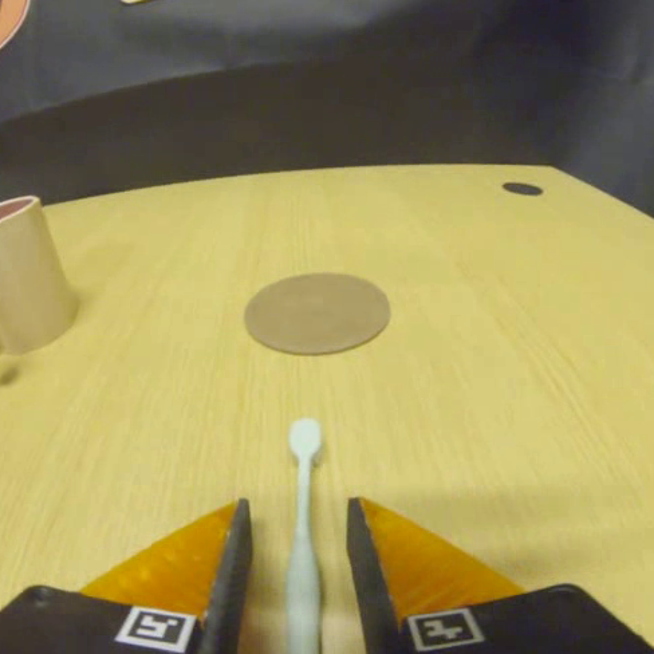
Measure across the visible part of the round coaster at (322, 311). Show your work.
Actual size ≈ 9.6 cm
Edge pixels: (244, 314), (389, 314)
Apparent size = 389 - 244 = 145 px
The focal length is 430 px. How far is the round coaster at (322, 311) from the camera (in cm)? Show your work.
Distance from the camera = focal length · actual size / apparent size = 430 · 9.6 / 145 = 28.5 cm
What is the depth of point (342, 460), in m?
0.18
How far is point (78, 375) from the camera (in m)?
0.23
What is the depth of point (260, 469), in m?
0.17
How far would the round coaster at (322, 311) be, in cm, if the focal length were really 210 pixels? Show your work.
Distance from the camera = focal length · actual size / apparent size = 210 · 9.6 / 145 = 13.9 cm
